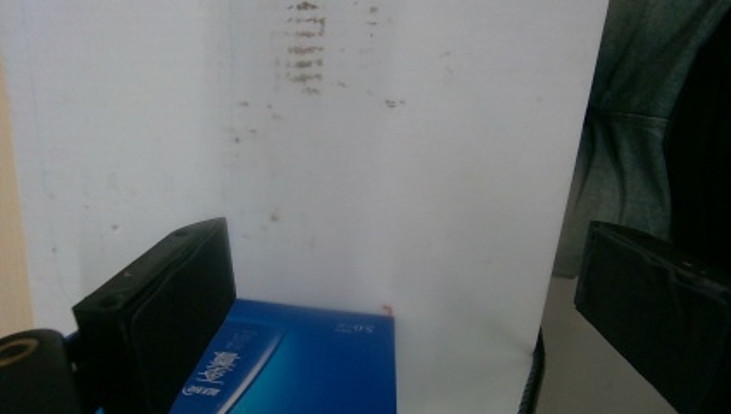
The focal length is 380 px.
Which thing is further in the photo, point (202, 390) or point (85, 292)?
point (85, 292)

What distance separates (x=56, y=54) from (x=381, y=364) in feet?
1.239

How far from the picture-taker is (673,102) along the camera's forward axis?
0.386 m

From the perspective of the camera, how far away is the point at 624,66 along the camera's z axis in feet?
1.381

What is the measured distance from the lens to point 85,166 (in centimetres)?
34.0

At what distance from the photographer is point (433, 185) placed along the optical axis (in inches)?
12.95

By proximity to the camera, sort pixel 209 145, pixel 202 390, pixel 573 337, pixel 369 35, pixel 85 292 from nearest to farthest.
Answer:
pixel 202 390 → pixel 369 35 → pixel 209 145 → pixel 85 292 → pixel 573 337

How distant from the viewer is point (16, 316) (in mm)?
379

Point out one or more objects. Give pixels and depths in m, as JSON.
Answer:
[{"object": "box", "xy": [293, 363], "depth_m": 0.275}]

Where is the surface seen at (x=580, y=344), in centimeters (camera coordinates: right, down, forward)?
(63.0, 40.2, 109.4)

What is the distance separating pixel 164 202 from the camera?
13.55 inches

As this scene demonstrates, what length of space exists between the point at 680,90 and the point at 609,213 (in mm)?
141

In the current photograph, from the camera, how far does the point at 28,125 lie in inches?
13.18

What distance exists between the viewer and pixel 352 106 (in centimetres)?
31.8

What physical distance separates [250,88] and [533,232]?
277 millimetres

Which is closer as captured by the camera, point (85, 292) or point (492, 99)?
point (492, 99)

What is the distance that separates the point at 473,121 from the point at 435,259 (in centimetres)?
12.6

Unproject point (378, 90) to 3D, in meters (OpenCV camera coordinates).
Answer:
(0.010, -0.098, 0.314)
